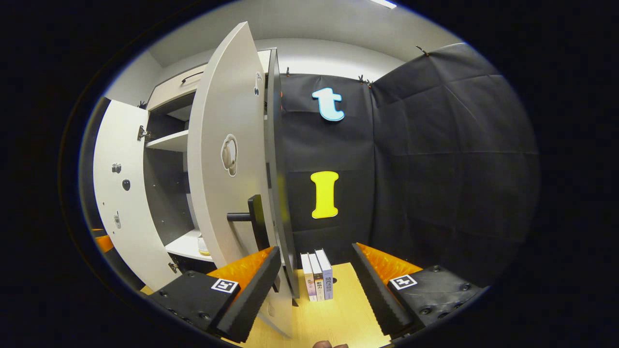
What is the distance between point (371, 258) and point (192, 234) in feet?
2.510

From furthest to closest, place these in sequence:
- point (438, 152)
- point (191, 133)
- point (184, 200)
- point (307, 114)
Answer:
point (307, 114), point (184, 200), point (438, 152), point (191, 133)

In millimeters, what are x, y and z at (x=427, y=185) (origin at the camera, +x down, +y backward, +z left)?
(42, -574, -545)

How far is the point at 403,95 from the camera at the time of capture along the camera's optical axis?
0.645 m

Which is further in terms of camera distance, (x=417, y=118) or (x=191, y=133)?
(x=417, y=118)

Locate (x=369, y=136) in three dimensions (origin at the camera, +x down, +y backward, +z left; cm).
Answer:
(-32.1, -96.0, -39.8)

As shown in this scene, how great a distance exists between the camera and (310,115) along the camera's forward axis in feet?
2.882

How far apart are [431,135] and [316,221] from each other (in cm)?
83.7

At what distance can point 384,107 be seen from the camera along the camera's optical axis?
83.3 cm

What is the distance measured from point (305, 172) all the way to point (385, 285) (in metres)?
0.837

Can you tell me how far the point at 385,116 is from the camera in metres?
0.841

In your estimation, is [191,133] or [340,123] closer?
[191,133]

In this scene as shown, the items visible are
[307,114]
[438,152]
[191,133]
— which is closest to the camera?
[191,133]

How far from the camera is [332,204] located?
93.6 cm

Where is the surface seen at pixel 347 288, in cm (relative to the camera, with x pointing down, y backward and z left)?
(61.9, -56.3, -18.3)

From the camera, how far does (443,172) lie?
0.476 meters

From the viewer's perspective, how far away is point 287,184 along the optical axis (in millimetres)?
873

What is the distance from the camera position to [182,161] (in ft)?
1.882

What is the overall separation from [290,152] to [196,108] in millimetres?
761

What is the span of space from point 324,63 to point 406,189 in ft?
3.893

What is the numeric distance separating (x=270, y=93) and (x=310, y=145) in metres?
0.563

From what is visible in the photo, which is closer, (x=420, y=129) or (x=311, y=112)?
(x=420, y=129)

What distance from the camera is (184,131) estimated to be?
32.2 centimetres
